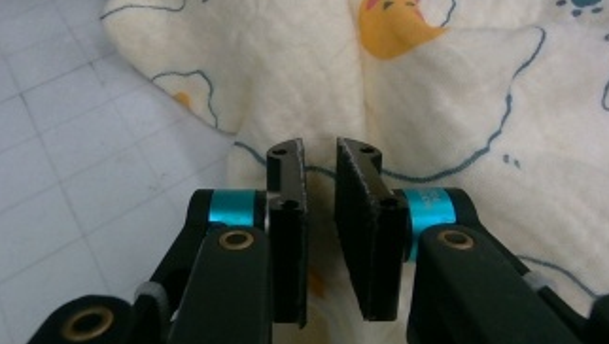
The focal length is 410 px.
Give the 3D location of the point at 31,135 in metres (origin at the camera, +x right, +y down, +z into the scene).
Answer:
(-0.086, -0.012, 0.123)

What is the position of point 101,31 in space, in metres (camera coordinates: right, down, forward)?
(-0.076, -0.052, 0.146)

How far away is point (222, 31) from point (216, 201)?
61mm

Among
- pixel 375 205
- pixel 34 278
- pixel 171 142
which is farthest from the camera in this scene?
pixel 171 142

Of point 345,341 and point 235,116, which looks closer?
point 345,341

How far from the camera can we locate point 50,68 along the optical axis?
0.14m

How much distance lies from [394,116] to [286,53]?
0.04 metres

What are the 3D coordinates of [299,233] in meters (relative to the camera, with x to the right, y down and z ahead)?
(-0.001, 0.011, 0.075)

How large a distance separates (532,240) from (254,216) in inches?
2.69

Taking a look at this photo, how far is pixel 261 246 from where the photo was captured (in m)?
0.07

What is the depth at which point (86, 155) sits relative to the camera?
121mm

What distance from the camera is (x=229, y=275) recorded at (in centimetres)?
6.0

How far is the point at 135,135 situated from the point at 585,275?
0.13 m

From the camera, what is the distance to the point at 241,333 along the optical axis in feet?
0.17

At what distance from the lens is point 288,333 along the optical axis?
87mm

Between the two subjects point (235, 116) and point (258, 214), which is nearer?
point (258, 214)

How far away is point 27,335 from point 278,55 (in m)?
0.10

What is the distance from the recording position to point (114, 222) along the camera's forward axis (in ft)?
0.37

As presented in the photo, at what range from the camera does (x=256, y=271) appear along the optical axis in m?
0.06

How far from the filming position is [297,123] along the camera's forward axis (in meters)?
0.10

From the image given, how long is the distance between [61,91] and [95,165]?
0.110 ft

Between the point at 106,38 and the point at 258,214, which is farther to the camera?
the point at 106,38

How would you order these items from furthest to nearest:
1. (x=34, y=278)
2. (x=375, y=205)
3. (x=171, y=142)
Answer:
(x=171, y=142) → (x=34, y=278) → (x=375, y=205)
